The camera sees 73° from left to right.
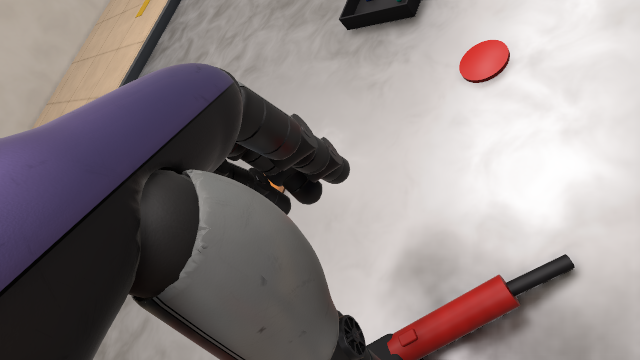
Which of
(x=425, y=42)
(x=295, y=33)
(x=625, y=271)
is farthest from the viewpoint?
(x=295, y=33)

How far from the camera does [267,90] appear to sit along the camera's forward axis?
73.9cm

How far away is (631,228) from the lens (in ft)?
1.08

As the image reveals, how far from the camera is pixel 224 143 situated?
0.18 meters

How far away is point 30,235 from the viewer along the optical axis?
0.09m

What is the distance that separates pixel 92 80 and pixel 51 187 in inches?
199.77

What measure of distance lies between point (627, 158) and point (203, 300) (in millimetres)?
365

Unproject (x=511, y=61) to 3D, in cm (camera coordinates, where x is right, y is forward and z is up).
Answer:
(20.3, 46.3, 12.6)

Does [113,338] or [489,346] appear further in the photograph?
[113,338]

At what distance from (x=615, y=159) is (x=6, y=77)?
6.12 meters

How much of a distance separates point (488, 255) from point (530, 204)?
0.190 feet

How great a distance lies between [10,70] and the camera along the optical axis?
5.01 m

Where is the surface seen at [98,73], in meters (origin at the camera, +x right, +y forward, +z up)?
(-2.279, 4.485, 1.096)

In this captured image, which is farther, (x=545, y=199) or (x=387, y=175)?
(x=387, y=175)

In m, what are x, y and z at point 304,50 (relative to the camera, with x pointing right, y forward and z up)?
(-0.026, 0.724, 0.215)

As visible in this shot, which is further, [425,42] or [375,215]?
[425,42]

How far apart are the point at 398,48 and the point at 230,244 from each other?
20.15 inches

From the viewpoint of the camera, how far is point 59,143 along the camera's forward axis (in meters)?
0.11

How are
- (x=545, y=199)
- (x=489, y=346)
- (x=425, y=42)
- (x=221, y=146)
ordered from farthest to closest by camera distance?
(x=425, y=42) → (x=545, y=199) → (x=489, y=346) → (x=221, y=146)

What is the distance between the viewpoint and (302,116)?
64.6 centimetres

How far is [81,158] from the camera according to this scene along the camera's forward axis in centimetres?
10.9

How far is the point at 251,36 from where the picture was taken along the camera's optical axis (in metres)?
0.87

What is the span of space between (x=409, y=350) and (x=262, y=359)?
0.25m
